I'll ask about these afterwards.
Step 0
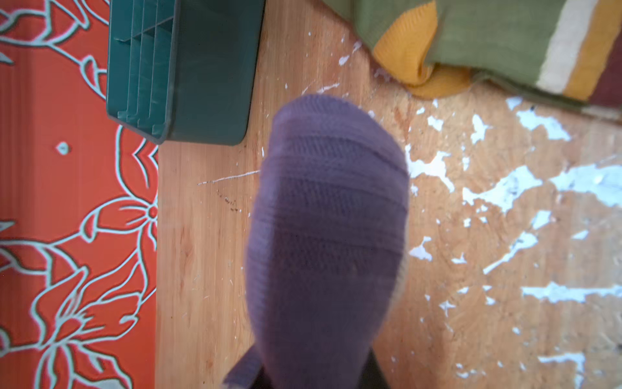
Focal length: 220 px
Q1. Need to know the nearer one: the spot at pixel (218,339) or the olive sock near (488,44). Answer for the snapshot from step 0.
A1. The olive sock near (488,44)

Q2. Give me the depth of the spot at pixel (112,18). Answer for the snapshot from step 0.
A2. 346mm

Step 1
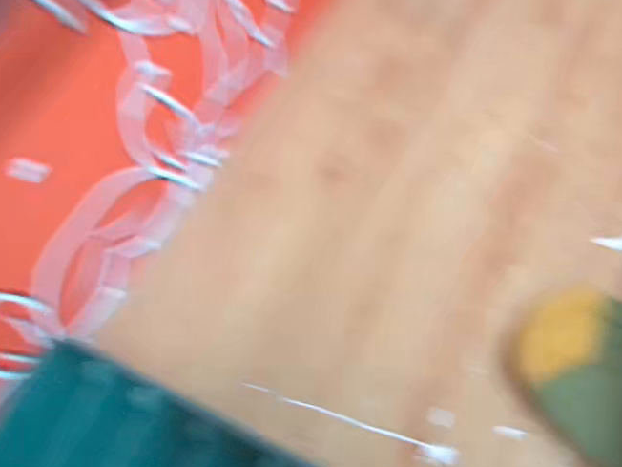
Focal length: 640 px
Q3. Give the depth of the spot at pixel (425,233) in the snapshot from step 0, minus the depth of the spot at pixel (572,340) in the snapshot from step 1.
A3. -264mm

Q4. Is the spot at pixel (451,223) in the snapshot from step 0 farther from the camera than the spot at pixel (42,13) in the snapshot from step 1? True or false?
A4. False

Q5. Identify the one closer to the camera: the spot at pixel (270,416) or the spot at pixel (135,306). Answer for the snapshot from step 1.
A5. The spot at pixel (270,416)

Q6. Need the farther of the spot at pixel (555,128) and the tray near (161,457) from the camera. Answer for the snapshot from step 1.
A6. The spot at pixel (555,128)

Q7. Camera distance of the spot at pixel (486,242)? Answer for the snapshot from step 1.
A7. 474mm

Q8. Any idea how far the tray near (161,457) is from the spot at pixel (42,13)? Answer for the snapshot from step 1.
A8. 374mm

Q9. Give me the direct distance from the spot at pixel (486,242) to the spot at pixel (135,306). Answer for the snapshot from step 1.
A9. 334mm

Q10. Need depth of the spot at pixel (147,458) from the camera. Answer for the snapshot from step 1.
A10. 424mm

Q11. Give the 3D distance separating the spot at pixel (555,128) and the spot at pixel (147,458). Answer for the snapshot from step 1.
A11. 375mm

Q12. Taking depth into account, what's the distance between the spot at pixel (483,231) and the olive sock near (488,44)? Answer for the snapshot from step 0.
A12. 89mm

